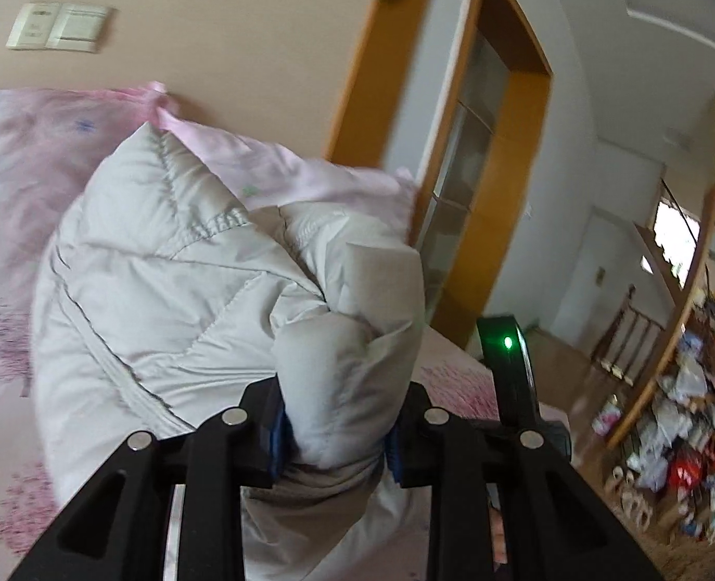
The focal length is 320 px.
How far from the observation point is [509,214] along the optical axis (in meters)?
1.591

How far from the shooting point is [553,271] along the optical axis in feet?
9.363

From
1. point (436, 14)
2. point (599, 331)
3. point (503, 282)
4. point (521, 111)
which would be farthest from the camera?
point (599, 331)

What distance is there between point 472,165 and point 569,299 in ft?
11.045

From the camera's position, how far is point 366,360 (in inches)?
3.07

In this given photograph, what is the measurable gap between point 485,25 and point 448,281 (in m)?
1.442

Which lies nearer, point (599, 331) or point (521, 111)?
point (521, 111)

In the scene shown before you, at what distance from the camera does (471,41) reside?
73.4 cm

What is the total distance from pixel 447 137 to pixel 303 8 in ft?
1.912

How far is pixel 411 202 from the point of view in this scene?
68.3 centimetres

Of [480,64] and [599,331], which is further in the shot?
[599,331]

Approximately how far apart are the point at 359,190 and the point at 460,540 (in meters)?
0.542

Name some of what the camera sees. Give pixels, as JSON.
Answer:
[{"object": "pale padded jacket", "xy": [171, 272]}]

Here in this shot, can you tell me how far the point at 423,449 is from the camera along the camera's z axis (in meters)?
0.071

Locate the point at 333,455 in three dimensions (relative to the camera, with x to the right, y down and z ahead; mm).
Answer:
(-6, 43, 75)

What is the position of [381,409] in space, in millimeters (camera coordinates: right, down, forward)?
(7, 31, 80)

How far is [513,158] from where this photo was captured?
1518 mm

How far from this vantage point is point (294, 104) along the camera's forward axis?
1.773 ft
